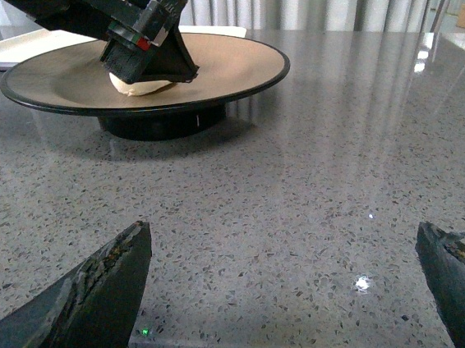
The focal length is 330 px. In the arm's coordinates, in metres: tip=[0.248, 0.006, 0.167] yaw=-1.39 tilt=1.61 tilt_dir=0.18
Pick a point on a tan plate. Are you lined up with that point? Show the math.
Tan plate: pixel (63, 80)
Going straight down, the gripper lands at: (275, 333)
Error right in the picture: about -0.167 m
Error up in the picture: about 0.196 m
Picture right, in the arm's axes = (cos(yaw), sin(yaw)) = (cos(-1.39), sin(-1.39)) = (0.180, -0.984)
Picture up, in the arm's axes = (-sin(yaw), cos(yaw)) = (0.984, 0.180)
Move = error right * picture right + error up * picture up = -0.167 * (0.180, -0.984) + 0.196 * (0.984, 0.180) = (0.163, 0.200) m
New position = tip + move = (0.248, 0.006) + (0.163, 0.200) = (0.411, 0.206) m
Distance to move = sqrt(0.163^2 + 0.200^2) = 0.258 m
Lined up (within 0.02 m)? 0.258 >= 0.02, so no
